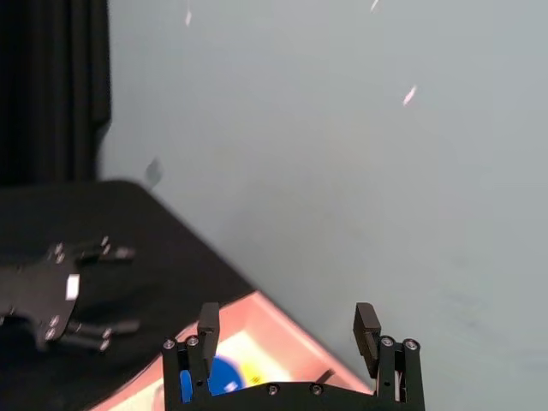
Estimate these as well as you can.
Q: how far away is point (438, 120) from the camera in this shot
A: 14.1 inches
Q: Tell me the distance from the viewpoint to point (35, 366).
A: 14.2 inches
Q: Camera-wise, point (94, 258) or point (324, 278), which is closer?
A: point (94, 258)
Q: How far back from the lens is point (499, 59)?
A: 12.4 inches
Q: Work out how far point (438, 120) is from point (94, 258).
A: 15.1 inches
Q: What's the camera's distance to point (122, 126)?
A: 32.7 inches
